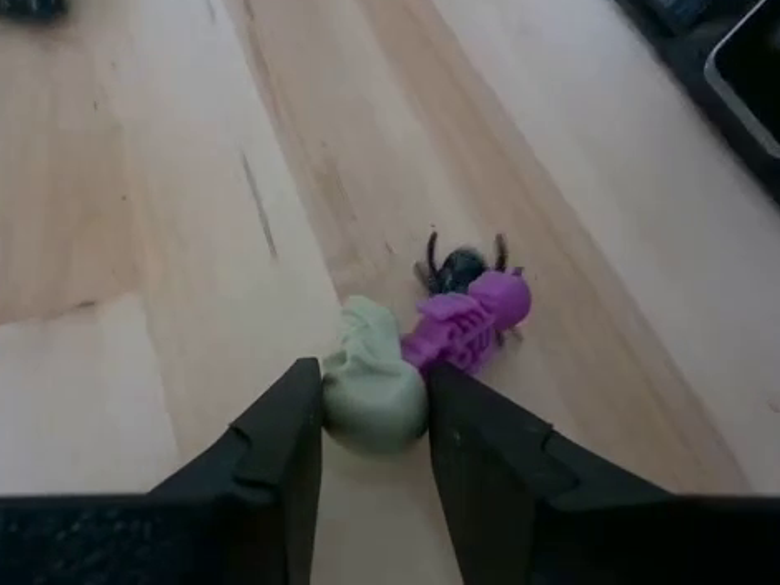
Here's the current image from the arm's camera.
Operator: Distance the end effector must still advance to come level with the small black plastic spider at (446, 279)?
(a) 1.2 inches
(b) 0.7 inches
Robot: a
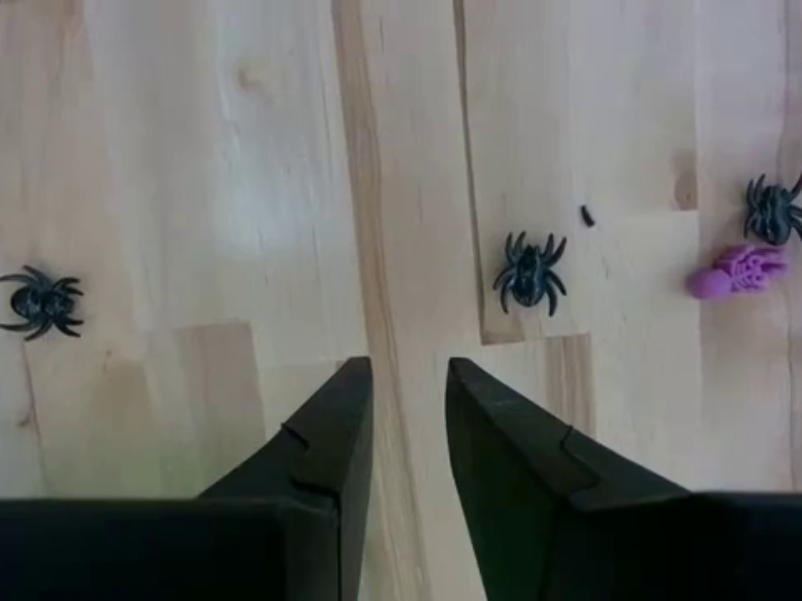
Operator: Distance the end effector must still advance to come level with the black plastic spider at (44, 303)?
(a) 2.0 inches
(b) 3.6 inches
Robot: b
